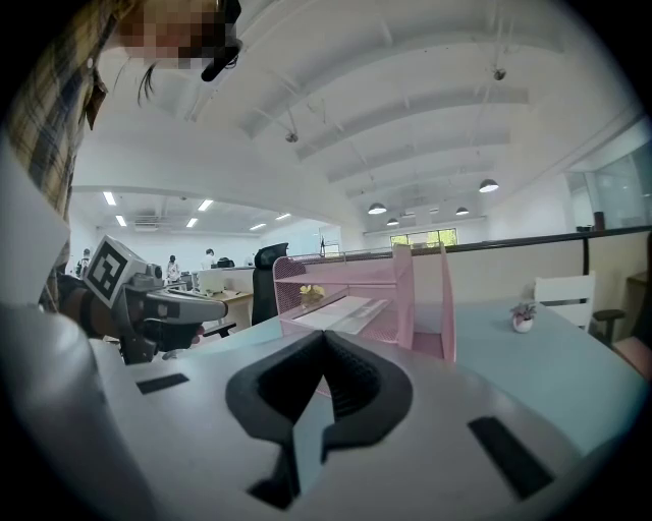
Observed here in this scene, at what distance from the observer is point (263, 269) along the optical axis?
1087 millimetres

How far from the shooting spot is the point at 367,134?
2860mm

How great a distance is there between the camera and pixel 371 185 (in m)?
4.550

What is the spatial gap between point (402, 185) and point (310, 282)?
517.0 centimetres

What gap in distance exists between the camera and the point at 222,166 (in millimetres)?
2115

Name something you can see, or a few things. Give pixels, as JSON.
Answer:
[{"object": "organizer", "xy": [387, 296]}]

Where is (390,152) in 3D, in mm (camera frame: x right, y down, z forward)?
(1654, -2655, 3346)

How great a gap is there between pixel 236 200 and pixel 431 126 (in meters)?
4.212

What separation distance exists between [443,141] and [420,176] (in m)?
1.315

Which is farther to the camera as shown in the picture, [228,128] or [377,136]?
[377,136]

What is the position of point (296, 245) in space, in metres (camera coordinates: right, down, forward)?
(-0.974, -0.320, 5.052)

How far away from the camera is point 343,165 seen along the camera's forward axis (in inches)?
151.47

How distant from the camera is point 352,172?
3.984 meters

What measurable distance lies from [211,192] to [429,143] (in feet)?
15.409

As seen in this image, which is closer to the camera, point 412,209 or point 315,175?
point 315,175

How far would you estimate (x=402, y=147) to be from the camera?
10.200 feet

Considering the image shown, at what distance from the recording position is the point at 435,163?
3295 millimetres

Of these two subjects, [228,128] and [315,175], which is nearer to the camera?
[228,128]
